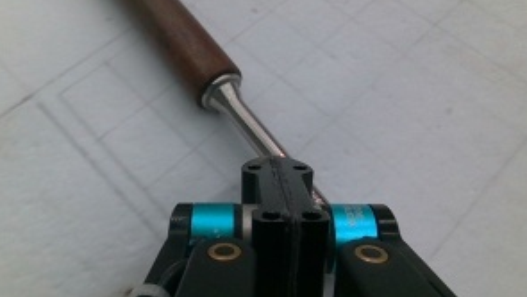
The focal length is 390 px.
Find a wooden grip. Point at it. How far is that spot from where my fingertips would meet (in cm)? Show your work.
Where the fingertips would meet: pixel (269, 197), depth ≈ 11.4 cm
Wooden grip: pixel (197, 58), depth ≈ 12.0 cm
Forward = object depth - fingertip depth = 12.0 - 11.4 = 0.6 cm
Right of the fingertips ≈ -2.2 cm
Down from the fingertips ≈ -4.3 cm
Straight-line distance = √(forward² + right² + down²) = √(0.6² + (-2.2)² + (-4.3)²) = 4.9 cm
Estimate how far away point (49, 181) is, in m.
0.116
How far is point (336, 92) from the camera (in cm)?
13.0
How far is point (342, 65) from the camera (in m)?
0.135
